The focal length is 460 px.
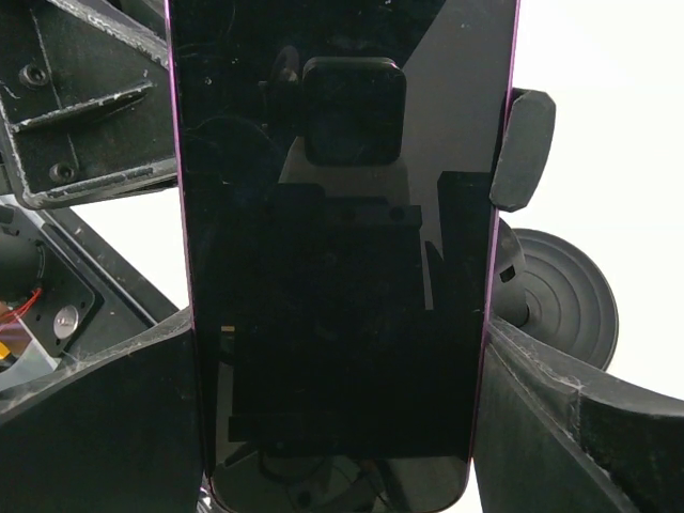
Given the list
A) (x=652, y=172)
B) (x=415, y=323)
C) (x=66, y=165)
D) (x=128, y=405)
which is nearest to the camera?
(x=128, y=405)

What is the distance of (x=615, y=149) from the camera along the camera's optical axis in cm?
28.7

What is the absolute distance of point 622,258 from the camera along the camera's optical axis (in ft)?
0.882

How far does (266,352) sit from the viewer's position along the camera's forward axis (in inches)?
4.00

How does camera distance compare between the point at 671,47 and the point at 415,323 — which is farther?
the point at 671,47

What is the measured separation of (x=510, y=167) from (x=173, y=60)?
6.8 cm

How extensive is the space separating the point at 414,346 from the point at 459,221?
0.029 meters

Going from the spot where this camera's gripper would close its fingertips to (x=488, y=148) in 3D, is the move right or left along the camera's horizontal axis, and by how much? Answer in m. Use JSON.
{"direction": "right", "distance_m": 0.029}

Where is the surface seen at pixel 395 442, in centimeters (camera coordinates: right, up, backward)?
(1.3, -4.4, -10.9)

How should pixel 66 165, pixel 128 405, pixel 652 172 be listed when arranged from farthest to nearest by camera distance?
pixel 652 172 → pixel 66 165 → pixel 128 405

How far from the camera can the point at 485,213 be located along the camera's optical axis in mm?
95

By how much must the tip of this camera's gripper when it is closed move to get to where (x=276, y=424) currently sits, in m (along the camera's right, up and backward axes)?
(-0.015, -0.021, 0.043)

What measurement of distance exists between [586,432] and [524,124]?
5.5cm

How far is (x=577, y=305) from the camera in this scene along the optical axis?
258 mm

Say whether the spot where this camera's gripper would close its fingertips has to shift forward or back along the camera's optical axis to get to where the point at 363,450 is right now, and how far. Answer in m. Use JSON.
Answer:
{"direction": "back", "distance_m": 0.039}

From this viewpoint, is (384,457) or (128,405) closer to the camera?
(128,405)

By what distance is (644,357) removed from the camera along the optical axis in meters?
0.251

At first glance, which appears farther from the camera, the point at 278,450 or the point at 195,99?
the point at 278,450

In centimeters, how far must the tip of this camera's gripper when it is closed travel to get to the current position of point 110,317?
33.2

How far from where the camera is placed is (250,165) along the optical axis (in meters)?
0.090

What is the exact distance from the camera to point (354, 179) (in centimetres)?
9.2

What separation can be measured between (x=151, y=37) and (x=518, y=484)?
14.0 cm

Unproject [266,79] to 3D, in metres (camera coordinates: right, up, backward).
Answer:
(-0.014, 0.033, -0.085)

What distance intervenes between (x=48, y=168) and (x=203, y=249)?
0.250 ft

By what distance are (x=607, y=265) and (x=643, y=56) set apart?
0.144 metres

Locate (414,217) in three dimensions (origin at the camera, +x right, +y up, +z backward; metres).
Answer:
(0.015, 0.008, -0.095)

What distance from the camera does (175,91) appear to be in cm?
8.7
